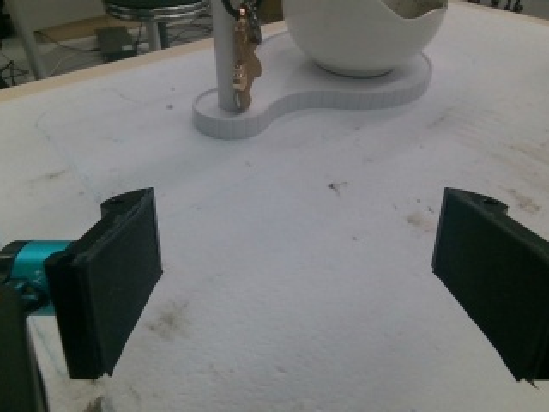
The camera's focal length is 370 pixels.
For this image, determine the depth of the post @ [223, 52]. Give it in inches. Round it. about 10 inches
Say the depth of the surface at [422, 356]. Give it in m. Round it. about 0.16 metres
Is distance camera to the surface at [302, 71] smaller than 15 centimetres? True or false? false
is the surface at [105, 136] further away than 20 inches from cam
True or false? false
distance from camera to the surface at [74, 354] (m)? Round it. about 0.07 metres
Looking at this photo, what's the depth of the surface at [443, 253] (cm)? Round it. about 10 centimetres
